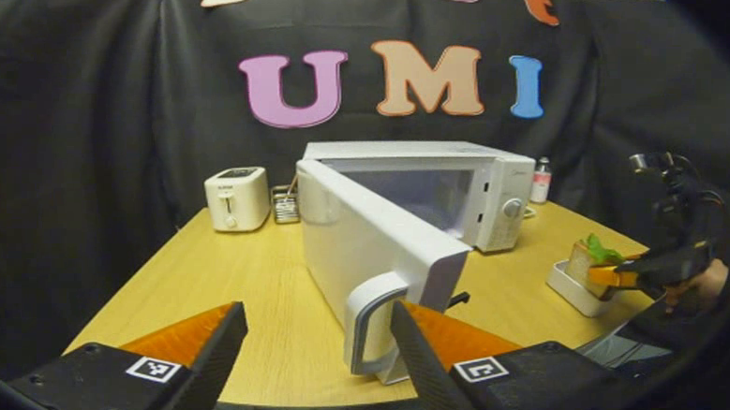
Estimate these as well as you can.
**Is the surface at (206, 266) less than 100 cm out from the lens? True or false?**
True.

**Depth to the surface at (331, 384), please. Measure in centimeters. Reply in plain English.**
Measured from the camera, the surface at (331, 384) is 27.2 cm away.

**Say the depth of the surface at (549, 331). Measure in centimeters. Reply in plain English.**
The surface at (549, 331) appears at a camera distance of 33.2 cm.

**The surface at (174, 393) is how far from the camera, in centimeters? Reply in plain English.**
From the viewpoint of this photo, the surface at (174, 393) is 5.7 cm away.

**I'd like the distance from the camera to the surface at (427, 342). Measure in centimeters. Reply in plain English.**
Looking through the camera, the surface at (427, 342) is about 10.9 cm away.

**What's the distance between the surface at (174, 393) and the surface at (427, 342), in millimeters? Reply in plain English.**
distance from the surface at (174, 393) to the surface at (427, 342) is roughly 95 mm

